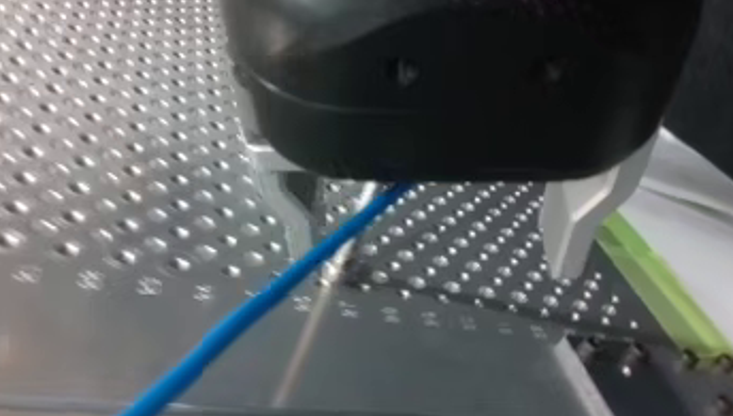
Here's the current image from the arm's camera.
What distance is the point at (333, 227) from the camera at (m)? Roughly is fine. 0.32 metres.
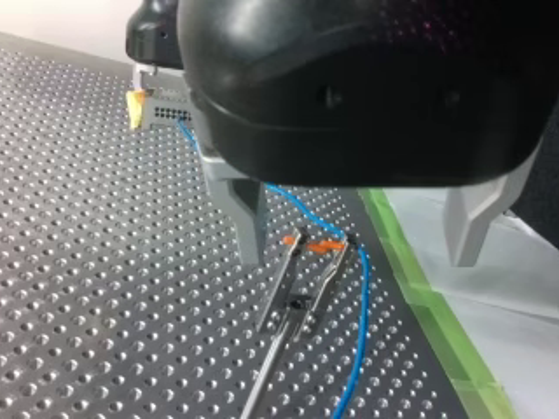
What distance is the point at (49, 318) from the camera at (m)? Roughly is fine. 0.38 metres.
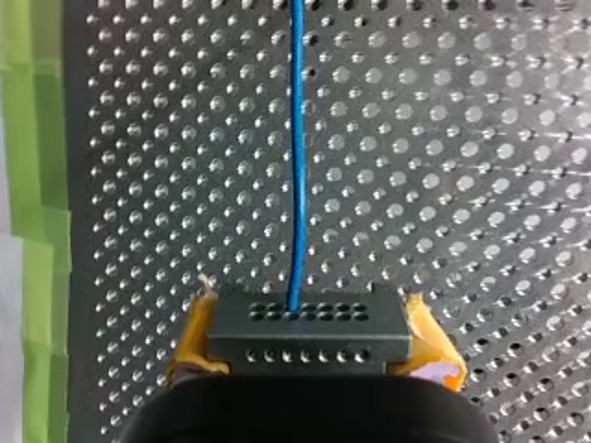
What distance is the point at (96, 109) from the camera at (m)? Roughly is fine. 0.39 metres.
